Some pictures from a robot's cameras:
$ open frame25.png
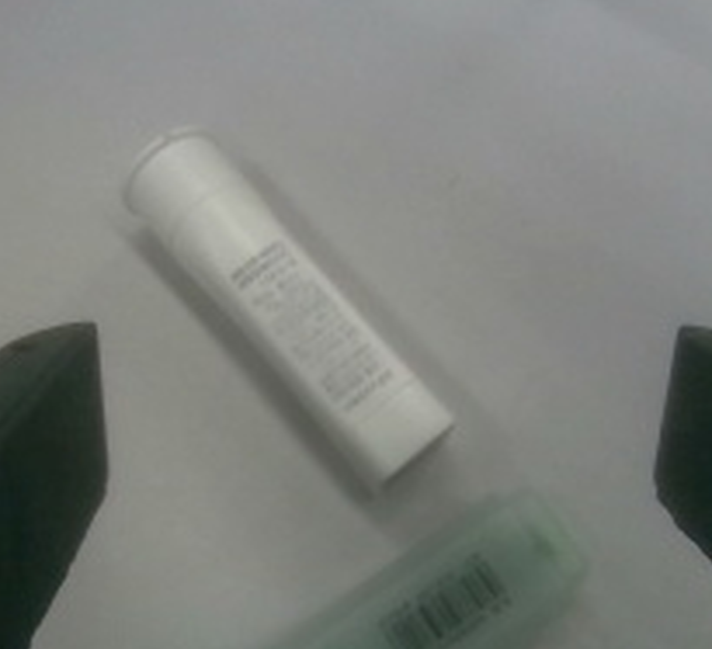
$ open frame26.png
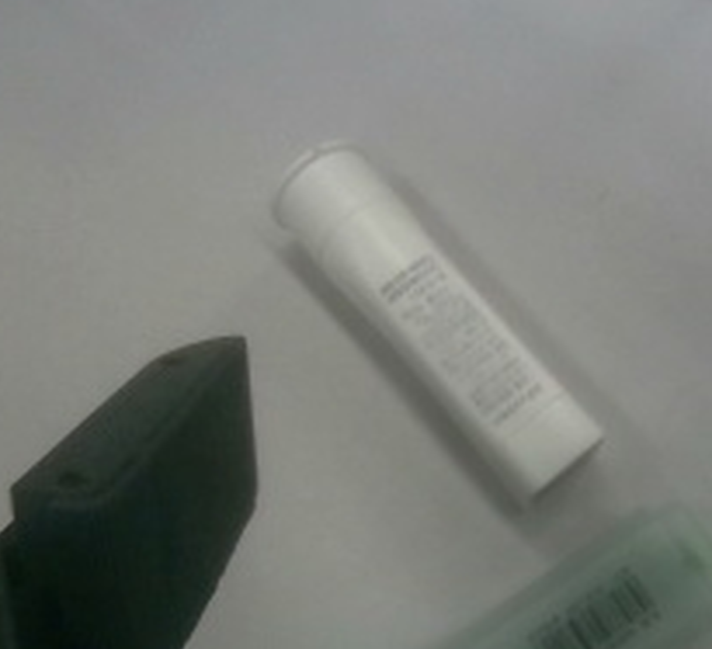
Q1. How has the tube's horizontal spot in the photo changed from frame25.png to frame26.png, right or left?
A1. right

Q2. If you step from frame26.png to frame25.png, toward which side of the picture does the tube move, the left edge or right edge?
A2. left edge

